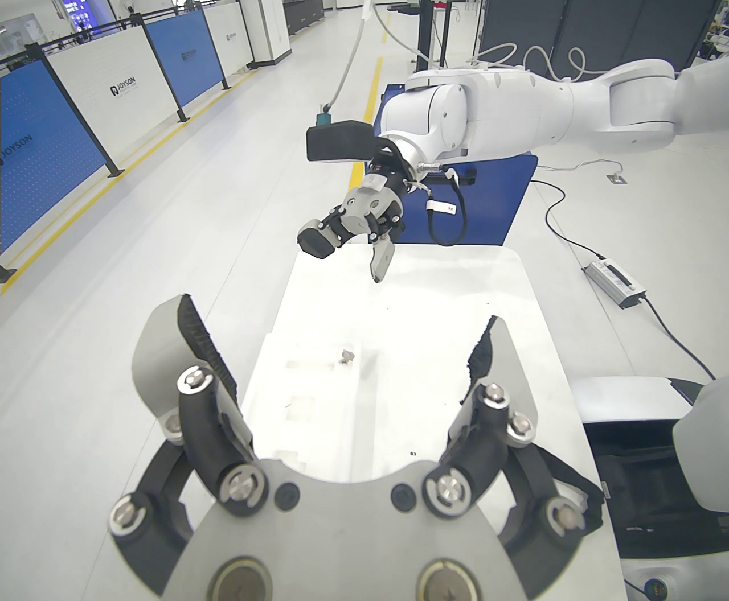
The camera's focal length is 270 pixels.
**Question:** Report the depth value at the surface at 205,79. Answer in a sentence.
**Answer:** The surface at 205,79 sits 375 cm from the camera.

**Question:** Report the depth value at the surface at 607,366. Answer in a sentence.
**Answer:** The surface at 607,366 sits 109 cm from the camera.

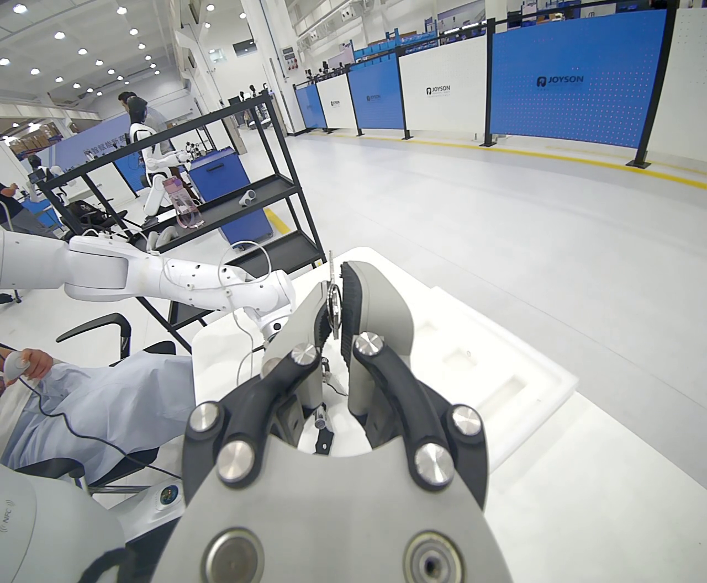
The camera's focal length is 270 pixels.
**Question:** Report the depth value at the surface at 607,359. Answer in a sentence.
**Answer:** The surface at 607,359 sits 96 cm from the camera.

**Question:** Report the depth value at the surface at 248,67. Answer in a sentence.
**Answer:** The surface at 248,67 sits 546 cm from the camera.

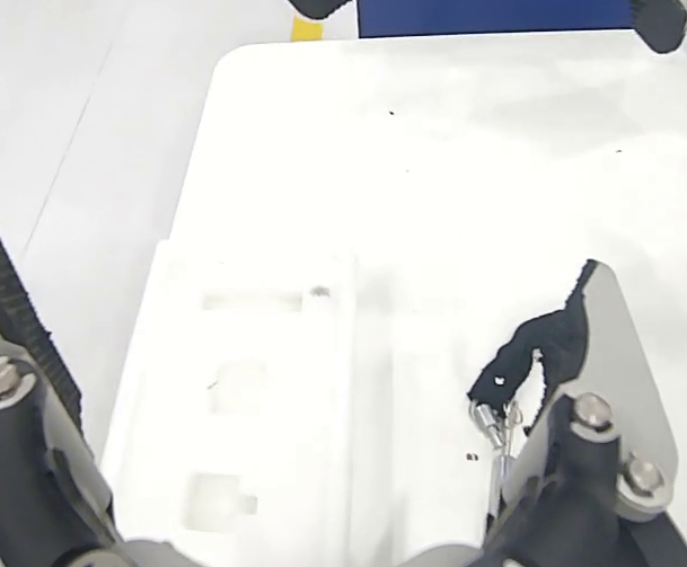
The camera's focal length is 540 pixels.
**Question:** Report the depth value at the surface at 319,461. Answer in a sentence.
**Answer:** The surface at 319,461 sits 43 cm from the camera.

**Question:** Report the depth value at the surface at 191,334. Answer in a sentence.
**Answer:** The surface at 191,334 sits 49 cm from the camera.

